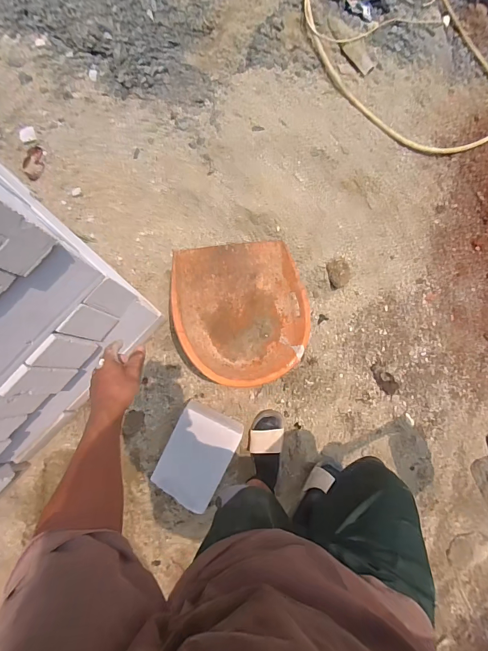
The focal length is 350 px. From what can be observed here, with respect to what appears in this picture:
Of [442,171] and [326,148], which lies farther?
[442,171]

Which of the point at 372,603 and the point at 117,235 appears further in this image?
the point at 117,235

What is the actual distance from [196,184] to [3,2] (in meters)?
1.07

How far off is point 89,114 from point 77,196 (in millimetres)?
327

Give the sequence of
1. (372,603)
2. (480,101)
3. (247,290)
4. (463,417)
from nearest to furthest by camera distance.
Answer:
(372,603) → (247,290) → (463,417) → (480,101)

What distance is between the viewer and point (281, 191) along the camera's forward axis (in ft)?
3.98

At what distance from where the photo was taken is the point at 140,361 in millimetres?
536

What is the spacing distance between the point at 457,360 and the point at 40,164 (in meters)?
1.69

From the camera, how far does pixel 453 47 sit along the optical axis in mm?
1659

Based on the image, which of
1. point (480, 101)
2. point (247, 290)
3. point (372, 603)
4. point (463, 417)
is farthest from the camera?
point (480, 101)

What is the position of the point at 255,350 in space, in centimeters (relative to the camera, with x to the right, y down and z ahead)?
(4.0, 8.3, 117.4)

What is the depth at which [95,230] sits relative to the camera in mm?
1245

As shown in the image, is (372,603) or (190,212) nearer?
(372,603)

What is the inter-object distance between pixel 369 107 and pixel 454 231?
583mm

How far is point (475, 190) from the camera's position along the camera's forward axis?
136.7cm

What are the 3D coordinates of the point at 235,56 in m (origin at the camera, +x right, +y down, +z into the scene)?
(-0.030, -0.986, 1.280)

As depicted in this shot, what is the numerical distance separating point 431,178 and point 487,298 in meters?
0.52

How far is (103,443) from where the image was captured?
0.41 metres

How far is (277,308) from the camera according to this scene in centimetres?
116.8

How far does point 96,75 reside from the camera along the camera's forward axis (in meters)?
1.30

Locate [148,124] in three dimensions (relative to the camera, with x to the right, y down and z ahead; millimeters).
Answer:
(-349, -735, 1274)

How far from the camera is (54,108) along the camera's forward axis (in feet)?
4.24

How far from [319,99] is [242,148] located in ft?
1.21
